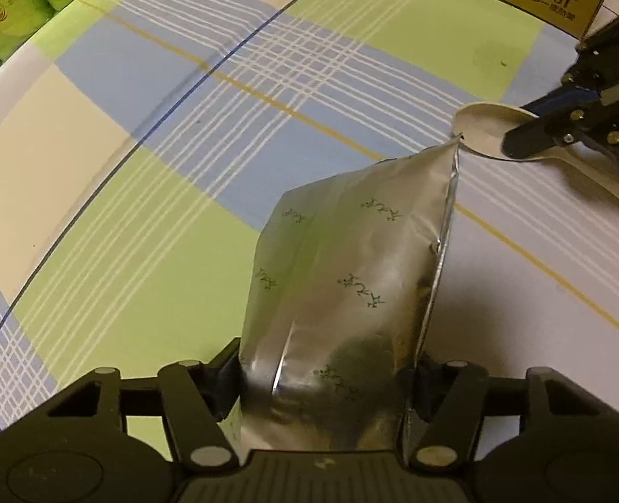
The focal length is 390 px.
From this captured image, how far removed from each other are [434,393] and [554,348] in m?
0.103

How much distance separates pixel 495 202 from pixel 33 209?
0.971ft

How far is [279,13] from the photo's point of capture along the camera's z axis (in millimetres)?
250

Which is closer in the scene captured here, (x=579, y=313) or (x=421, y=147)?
(x=579, y=313)

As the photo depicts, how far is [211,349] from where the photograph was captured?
181mm

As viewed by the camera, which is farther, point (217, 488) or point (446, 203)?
point (446, 203)

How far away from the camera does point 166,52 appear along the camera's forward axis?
0.251 m

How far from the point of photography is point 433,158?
5.02 inches

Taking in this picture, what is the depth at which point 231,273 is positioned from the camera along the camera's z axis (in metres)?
0.192

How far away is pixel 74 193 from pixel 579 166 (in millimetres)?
312

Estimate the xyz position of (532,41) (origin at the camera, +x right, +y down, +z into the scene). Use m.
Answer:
(0.163, -0.156, 0.220)

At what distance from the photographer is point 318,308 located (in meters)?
0.116

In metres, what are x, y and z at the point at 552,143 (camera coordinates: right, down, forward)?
(0.120, -0.054, 0.159)

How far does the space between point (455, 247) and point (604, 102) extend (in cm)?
10.4

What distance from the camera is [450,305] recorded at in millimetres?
172

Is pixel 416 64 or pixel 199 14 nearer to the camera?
pixel 416 64

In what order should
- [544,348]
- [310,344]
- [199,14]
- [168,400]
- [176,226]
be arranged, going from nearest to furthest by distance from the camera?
1. [168,400]
2. [310,344]
3. [544,348]
4. [176,226]
5. [199,14]

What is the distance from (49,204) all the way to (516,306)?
290 mm

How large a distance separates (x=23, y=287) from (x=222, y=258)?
5.84 inches

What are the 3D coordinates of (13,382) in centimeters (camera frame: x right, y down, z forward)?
(-19.3, 8.4, 18.6)

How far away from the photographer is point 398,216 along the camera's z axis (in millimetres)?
121

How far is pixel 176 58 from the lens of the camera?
0.247 m

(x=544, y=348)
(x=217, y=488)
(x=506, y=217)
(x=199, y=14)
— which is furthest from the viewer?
(x=199, y=14)
